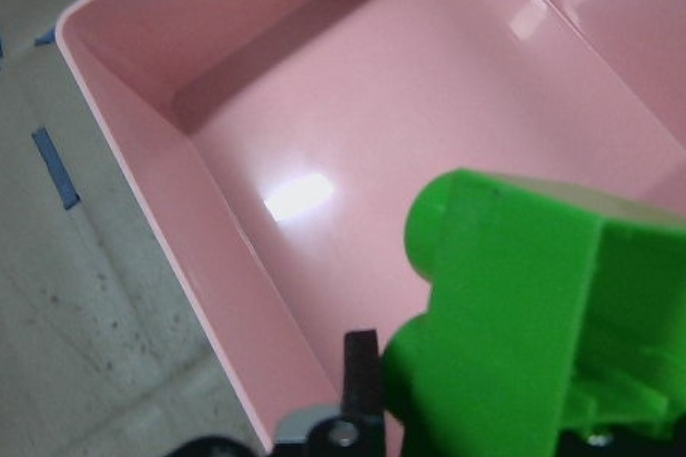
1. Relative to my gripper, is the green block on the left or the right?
Right.
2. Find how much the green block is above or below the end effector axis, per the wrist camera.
0.037 m up.
